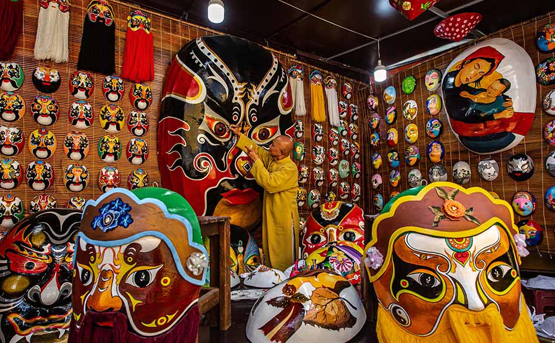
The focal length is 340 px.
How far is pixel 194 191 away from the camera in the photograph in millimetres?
2995

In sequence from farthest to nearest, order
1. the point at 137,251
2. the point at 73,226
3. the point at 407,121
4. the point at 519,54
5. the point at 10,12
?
1. the point at 407,121
2. the point at 519,54
3. the point at 10,12
4. the point at 73,226
5. the point at 137,251

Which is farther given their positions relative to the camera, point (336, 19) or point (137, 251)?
point (336, 19)

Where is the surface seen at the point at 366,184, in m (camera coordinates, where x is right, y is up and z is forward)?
(1.32, -0.19, 5.07)

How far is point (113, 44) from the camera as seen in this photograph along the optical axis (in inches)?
118

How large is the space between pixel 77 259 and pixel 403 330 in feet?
4.60

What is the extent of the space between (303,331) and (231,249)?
150cm

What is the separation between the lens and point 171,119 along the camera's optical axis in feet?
9.97

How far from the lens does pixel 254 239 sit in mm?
3611

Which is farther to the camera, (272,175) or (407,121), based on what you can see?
(407,121)

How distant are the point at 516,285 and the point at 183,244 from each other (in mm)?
1409

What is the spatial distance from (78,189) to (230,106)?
1.44 meters

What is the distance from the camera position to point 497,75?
3.25 m

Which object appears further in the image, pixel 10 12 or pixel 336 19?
pixel 336 19

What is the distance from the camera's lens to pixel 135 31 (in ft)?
10.1

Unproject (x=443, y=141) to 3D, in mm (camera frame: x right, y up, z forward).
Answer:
(1907, 341, 3890)

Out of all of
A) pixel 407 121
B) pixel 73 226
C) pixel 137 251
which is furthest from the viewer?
pixel 407 121

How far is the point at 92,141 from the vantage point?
115 inches

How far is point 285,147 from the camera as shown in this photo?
3307mm

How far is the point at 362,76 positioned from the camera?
5.39 m

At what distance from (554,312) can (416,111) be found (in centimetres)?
249

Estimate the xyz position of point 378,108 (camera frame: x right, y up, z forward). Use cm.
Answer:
(144, 90, 484)

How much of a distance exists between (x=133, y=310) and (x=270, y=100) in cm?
252
